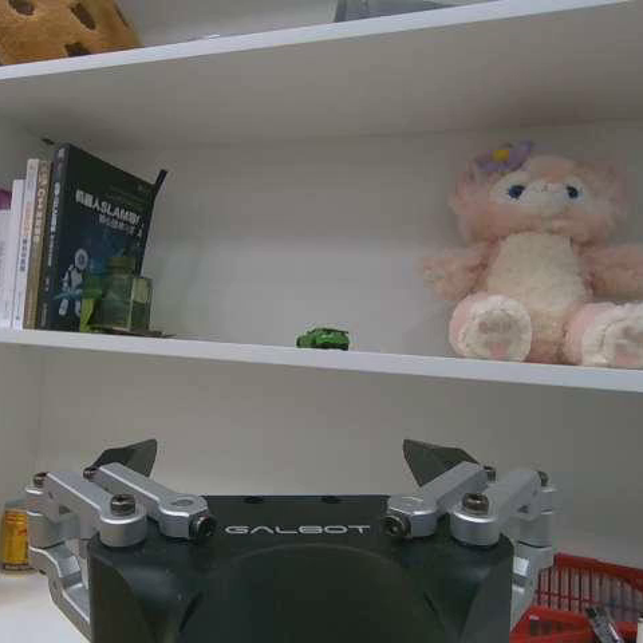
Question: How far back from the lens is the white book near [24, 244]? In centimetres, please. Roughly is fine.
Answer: Approx. 72 centimetres

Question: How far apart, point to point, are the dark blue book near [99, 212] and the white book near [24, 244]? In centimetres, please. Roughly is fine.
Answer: Approx. 12 centimetres

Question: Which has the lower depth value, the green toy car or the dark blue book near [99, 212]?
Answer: The green toy car

